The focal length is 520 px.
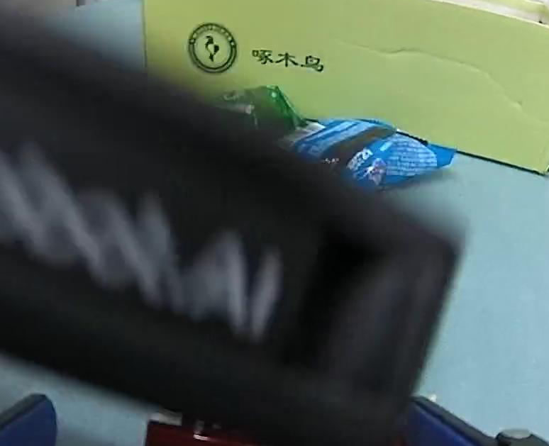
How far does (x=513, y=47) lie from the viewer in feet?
0.952

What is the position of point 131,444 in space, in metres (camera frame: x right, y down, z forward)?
(-0.042, 0.066, 0.145)

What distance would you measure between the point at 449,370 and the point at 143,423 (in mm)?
107

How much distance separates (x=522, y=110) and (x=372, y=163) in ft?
0.407

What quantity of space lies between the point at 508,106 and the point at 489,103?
13 millimetres

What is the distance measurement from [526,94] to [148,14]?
0.836 feet

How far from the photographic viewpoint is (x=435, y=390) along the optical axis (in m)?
0.170

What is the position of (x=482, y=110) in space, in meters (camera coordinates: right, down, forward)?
(0.132, -0.073, 0.314)

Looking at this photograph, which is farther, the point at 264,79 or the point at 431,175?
the point at 264,79

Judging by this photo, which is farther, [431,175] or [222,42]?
[222,42]

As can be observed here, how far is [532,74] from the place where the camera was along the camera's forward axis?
294 millimetres

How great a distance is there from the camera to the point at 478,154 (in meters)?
0.326

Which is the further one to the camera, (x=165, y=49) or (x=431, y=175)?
(x=165, y=49)

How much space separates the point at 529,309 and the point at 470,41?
6.80 inches

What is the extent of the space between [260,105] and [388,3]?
0.340ft

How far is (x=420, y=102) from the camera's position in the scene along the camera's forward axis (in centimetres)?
32.5

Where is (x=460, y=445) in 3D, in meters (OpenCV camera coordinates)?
(0.039, 0.044, 0.097)

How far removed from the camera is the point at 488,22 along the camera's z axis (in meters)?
0.288

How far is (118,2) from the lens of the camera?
71.6 cm

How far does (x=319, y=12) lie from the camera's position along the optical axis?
0.317m

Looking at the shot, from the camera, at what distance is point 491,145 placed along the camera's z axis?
0.321 metres
